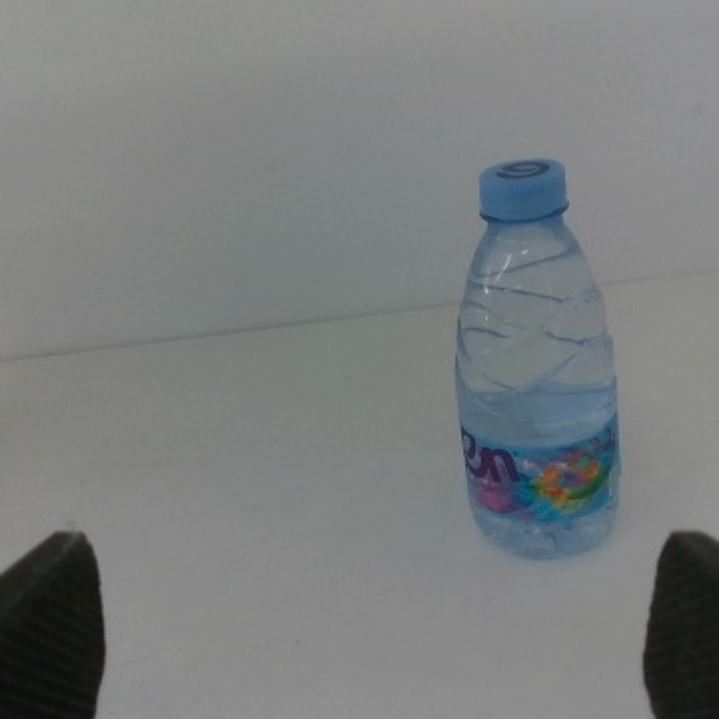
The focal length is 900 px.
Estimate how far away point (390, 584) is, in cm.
38.4
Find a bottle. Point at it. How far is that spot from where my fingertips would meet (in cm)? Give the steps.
Where the fingertips would meet: at (378, 598), depth ≈ 11.9 cm
Bottle: at (534, 340), depth ≈ 33.0 cm
Forward = object depth - fingertip depth = 33.0 - 11.9 = 21.1 cm
Right of the fingertips ≈ 6.9 cm
Down from the fingertips ≈ -3.8 cm
Total distance = sqrt(forward^2 + right^2 + down^2) = sqrt(21.1^2 + 6.9^2 + (-3.8)^2) = 22.5 cm
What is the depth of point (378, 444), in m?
0.482
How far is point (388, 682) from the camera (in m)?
0.336
